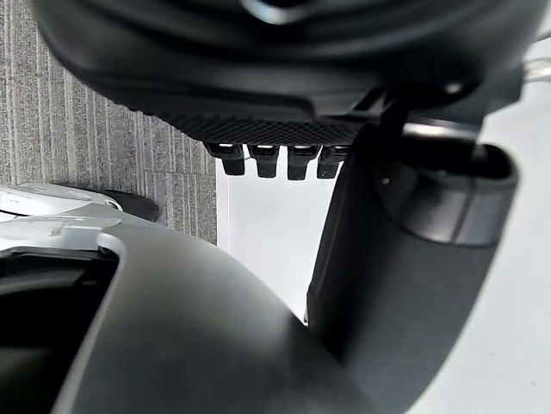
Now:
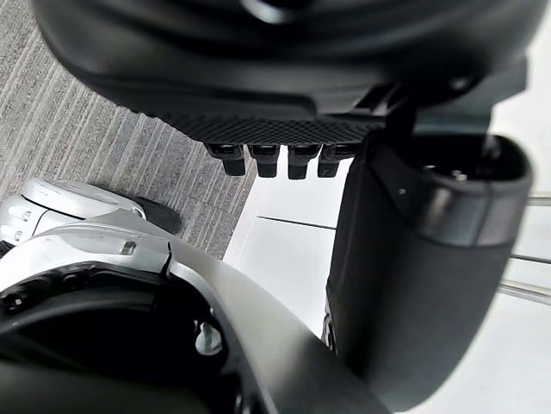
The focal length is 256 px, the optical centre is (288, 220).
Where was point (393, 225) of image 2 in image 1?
on the gripper
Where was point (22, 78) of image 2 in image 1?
out of view
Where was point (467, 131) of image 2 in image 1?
moved
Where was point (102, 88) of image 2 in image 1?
on the gripper
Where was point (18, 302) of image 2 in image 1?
out of view
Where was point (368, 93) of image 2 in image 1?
on the gripper
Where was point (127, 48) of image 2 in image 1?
on the gripper
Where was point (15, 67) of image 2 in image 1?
out of view
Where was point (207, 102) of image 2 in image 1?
on the gripper
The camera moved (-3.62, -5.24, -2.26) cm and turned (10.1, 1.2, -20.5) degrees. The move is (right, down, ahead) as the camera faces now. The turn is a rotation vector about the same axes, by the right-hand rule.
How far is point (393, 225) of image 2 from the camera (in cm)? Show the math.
Match in image 1: it moves with the camera, so can't triangulate
Depth by eye ≈ 4.5 cm
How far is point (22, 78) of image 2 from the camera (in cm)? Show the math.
Match in image 1: out of view, so can't triangulate
Depth by eye ≈ 44.7 cm
